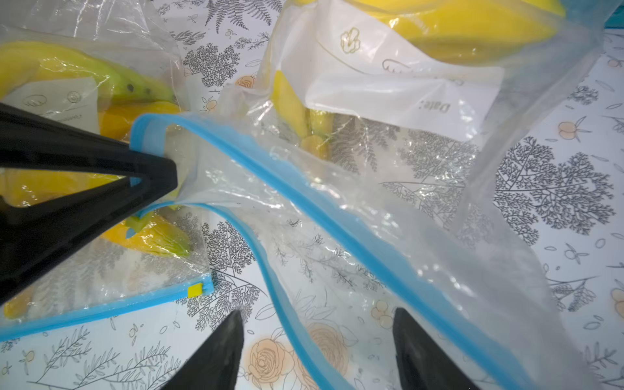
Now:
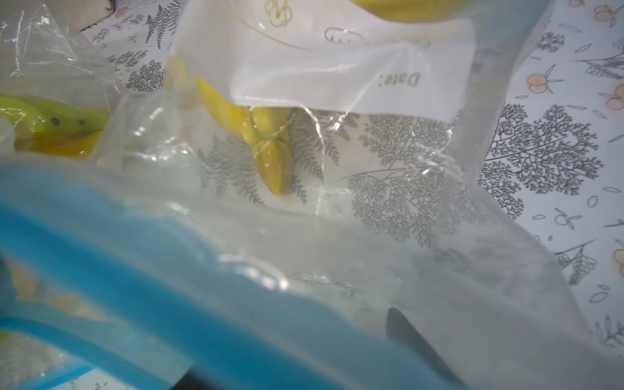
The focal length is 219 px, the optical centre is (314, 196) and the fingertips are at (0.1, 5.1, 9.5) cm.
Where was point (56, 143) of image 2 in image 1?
[120, 105]
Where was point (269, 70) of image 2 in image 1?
[337, 85]
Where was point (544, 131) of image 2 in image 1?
[566, 174]
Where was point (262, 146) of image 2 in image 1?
[311, 142]
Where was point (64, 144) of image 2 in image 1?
[126, 107]
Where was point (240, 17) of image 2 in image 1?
[320, 42]
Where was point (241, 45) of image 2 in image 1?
[319, 63]
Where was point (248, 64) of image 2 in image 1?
[322, 79]
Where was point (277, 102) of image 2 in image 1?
[337, 110]
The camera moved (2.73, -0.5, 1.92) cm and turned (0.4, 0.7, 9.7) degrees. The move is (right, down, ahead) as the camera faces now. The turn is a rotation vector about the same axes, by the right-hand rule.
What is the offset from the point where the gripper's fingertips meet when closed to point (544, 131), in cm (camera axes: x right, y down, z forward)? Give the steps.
In image 1: (566, 174)
Lens distortion: small
With the camera's turn undone = (566, 174) rotated by (-0.4, -0.7, -9.7) degrees = (553, 135)
Shift in x = 553 − 544 = 9 px, too small to triangulate
Depth by eye ≈ 14.4 cm
Right of the camera ≈ 15.2 cm
Down from the camera ≈ -4.0 cm
From the fingertips = (right, down, depth) − fingertips = (15.2, -4.0, 14.4) − (0.1, 5.1, 9.5) = (15.1, -9.1, 4.9) cm
If I closed now, would that point be between the fingertips? no
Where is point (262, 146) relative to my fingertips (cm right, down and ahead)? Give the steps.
In image 1: (311, 142)
Lens distortion: small
With the camera's turn undone = (311, 142) rotated by (-0.4, -0.7, -9.7) degrees = (299, 145)
Shift in x = 299 − 262 = 37 px
Pixels from centre = 299 − 314 = -15 px
Depth = (focal length × move right − pixels from centre × move ahead) / shift = (219 × 2.73 − (-15) × 1.92) / 37 = (597.87 − (-28.8)) / 37 = 626.67 / 37 = 16.9 cm
Right of the camera ≈ -4.0 cm
Down from the camera ≈ -3.6 cm
From the fingertips = (right, down, depth) − fingertips = (-4.0, -3.6, 16.9) − (0.1, 5.1, 9.5) = (-4.1, -8.7, 7.4) cm
If I closed now, would that point be between the fingertips? no
